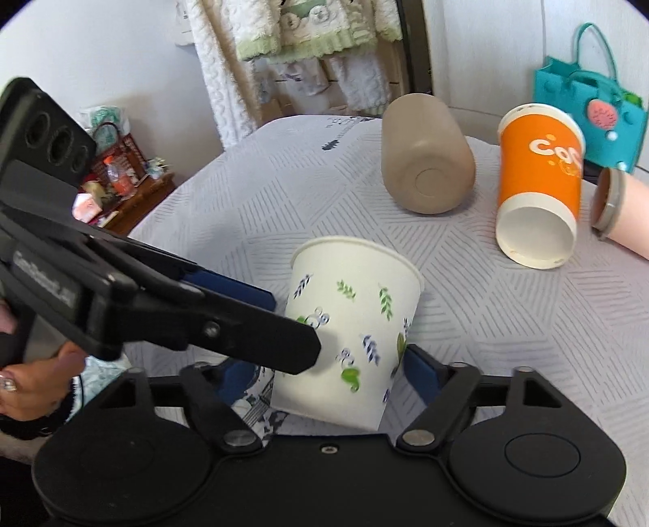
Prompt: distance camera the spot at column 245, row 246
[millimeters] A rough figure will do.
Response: 248mm.

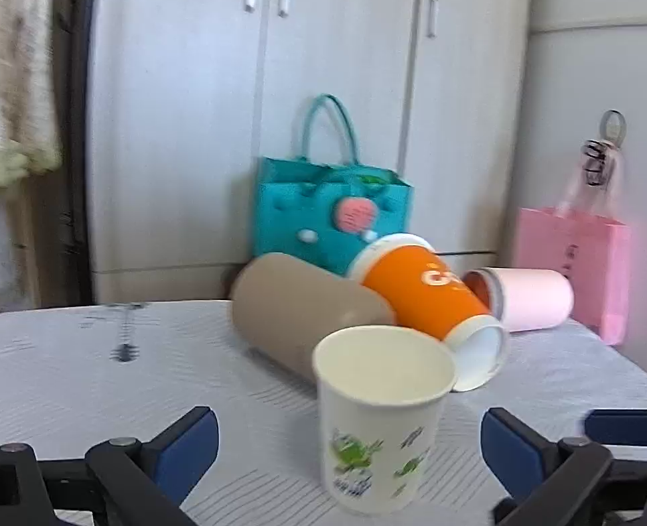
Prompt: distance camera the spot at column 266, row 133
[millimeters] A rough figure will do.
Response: 1014mm.

